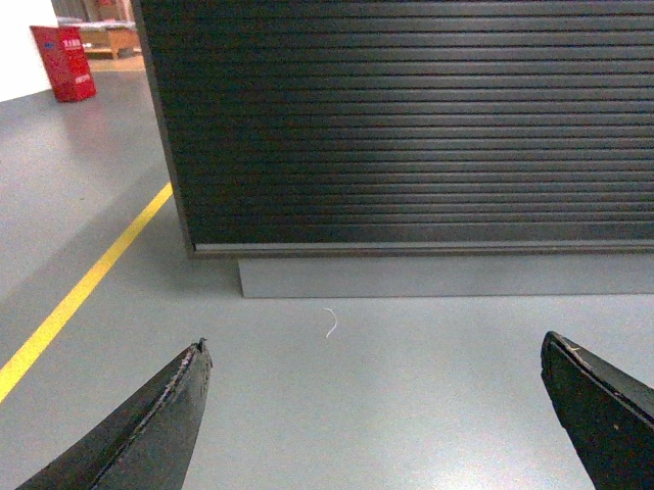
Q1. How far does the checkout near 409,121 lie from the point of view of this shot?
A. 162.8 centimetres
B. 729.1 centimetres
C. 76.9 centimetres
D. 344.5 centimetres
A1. C. 76.9 centimetres

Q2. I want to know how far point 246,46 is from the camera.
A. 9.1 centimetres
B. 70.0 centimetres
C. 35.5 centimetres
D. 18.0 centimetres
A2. B. 70.0 centimetres

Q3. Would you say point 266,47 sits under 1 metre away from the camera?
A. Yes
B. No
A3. A. Yes

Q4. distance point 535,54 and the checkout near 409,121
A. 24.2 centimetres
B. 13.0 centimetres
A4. A. 24.2 centimetres

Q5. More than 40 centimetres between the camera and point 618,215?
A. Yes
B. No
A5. A. Yes

